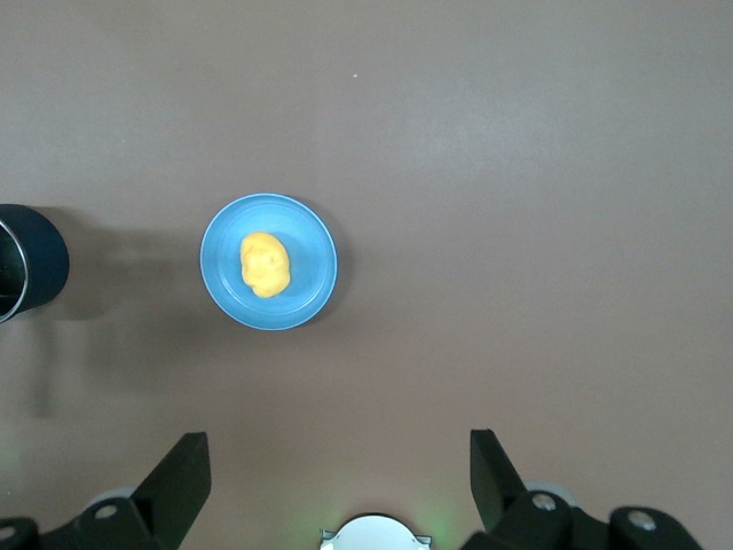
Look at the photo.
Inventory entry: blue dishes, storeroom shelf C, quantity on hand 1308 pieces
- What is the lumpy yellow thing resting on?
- It is resting on a round blue dish.
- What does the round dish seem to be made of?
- Probably plastic
- What's the depth to the pot at (25, 269), in m? Round it.
- About 0.58 meters.
- I'd like the distance from the camera to point (88, 126). I need it in m. Round it.
- About 0.63 meters.
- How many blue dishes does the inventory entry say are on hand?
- The entry lists 1308 pieces on hand.
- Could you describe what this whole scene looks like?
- A lumpy yellow item sits on a round blue plate on a plain, slightly shiny grey-brown surface. A dark blue, cup-like container is partly visible at the left edge. Black gripper parts and a rounded white piece show along the bottom.
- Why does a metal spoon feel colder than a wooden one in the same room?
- Metal conducts heat away from your hand faster than wood does.
- Under 0.4 meters from the camera, the potato at (266, 266)?
- No.
